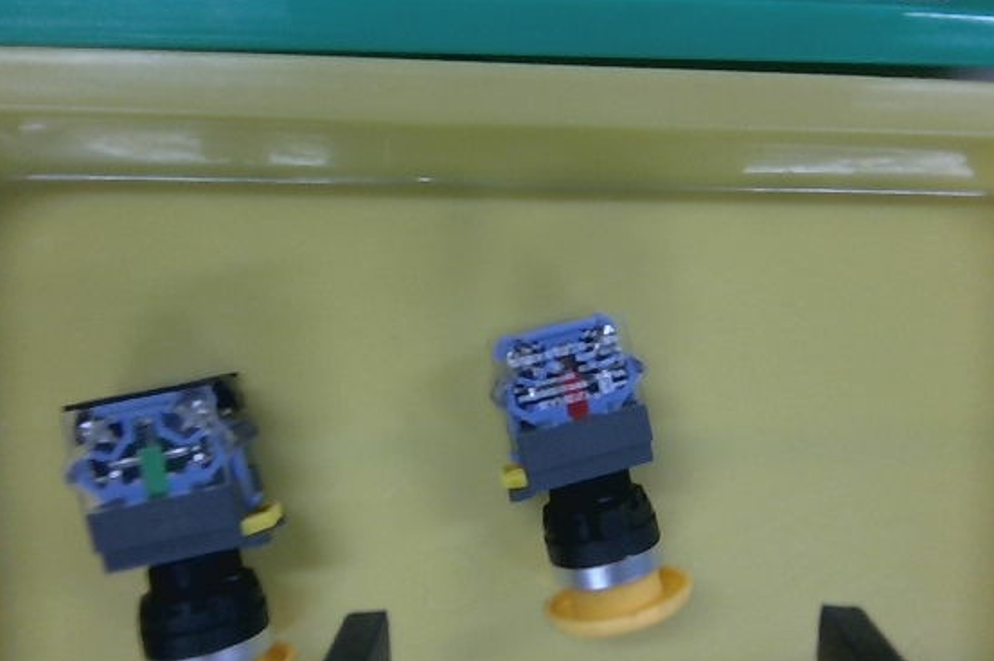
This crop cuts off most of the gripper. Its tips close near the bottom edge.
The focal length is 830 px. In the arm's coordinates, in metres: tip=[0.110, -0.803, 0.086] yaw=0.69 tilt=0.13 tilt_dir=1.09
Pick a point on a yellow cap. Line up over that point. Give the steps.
Yellow cap: pixel (630, 608)
Going straight down, the gripper lands at: (571, 579)
Offset right in the image ≈ 0.014 m
Offset up in the image ≈ -0.008 m
Image right, in the arm's axes = (cos(yaw), sin(yaw)) = (cos(0.69), sin(0.69)) = (0.771, 0.637)
Image up, in the arm's axes = (-sin(yaw), cos(yaw)) = (-0.637, 0.771)
Move = offset right * image right + offset up * image up = 0.014 * (0.771, 0.637) + (-0.008) * (-0.637, 0.771) = (0.016, 0.003) m
Goal = tip + move = (0.110, -0.803) + (0.016, 0.003) = (0.126, -0.800) m
Length of the move = sqrt(0.016^2 + 0.003^2) = 0.016 m
Lined up already (within 0.02 m)? 0.016 < 0.02, so yes
